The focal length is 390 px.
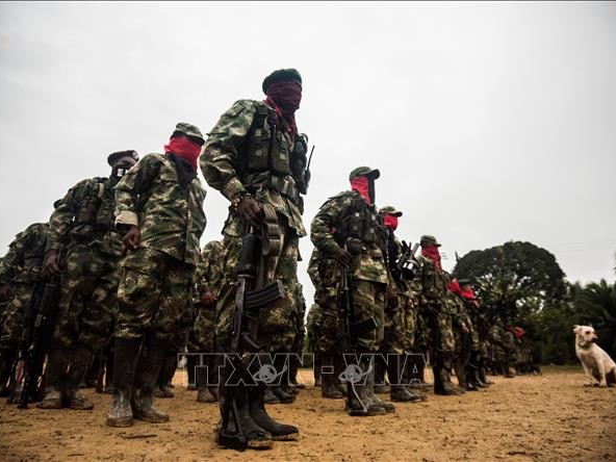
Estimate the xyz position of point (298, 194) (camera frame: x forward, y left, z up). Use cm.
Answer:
(362, 9, 34)

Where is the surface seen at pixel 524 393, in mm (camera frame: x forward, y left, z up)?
(7247, -3981, -2989)

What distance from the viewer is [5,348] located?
5727 mm

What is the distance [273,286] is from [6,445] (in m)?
2.09

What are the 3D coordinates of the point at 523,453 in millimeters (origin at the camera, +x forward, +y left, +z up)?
(2682, -1466, -1510)

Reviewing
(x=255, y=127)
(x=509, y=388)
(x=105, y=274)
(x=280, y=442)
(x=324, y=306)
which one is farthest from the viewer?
(x=509, y=388)

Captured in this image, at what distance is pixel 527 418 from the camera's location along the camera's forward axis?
4.15 m

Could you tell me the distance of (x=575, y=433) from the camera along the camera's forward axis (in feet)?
11.1

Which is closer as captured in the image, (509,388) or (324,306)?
(324,306)

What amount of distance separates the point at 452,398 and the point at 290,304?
5.09m

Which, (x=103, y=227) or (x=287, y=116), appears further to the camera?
(x=103, y=227)

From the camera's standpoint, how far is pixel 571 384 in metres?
9.49

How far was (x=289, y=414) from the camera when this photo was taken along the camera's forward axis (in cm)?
435

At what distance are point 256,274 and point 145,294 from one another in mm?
1330

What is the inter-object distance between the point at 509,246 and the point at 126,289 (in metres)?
44.5

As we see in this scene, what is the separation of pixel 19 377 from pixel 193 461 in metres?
5.18

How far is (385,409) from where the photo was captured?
4522mm

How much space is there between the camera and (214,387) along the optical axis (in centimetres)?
581

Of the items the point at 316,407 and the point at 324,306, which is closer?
the point at 316,407

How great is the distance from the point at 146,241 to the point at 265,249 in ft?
5.03

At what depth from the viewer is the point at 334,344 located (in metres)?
6.69

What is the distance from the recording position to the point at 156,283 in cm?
373

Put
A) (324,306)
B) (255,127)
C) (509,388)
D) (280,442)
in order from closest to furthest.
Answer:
(280,442) < (255,127) < (324,306) < (509,388)
